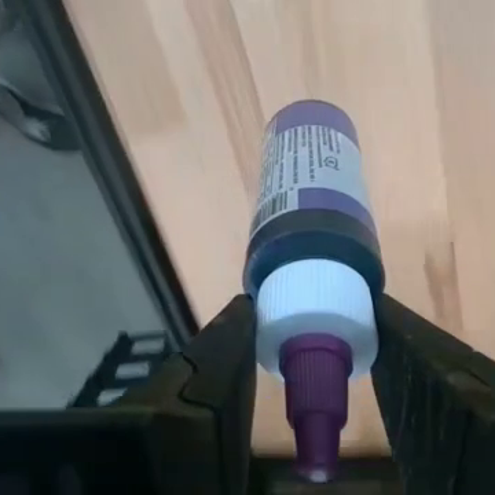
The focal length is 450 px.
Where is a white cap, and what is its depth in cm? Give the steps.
Pixel: (315, 294)
Edges: (257, 317), (373, 317)
Size in the image = 373 - 257 = 116 px
Physical size ≈ 2.3 cm
Depth = focal length × physical size / size in the image = 450 × 2.3 / 116 = 8.9 cm
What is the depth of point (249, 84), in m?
0.248
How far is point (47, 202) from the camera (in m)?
0.325
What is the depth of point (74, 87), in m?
0.265
